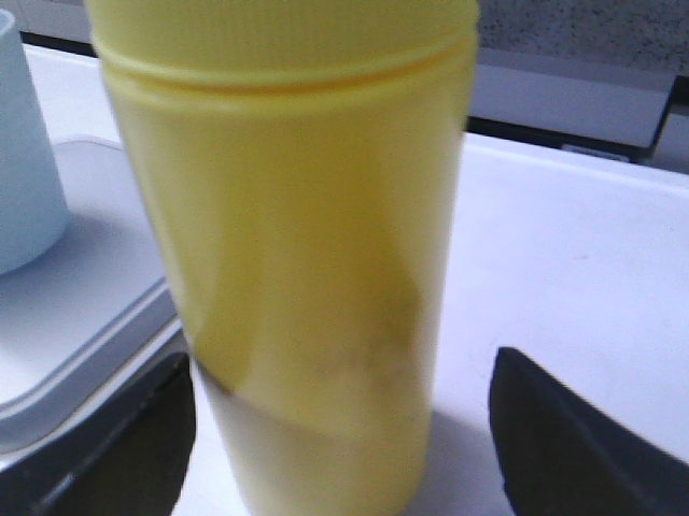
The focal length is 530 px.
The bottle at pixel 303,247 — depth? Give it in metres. about 0.085 m
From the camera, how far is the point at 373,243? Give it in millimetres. about 86 mm
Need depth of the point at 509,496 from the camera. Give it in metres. about 0.105 m
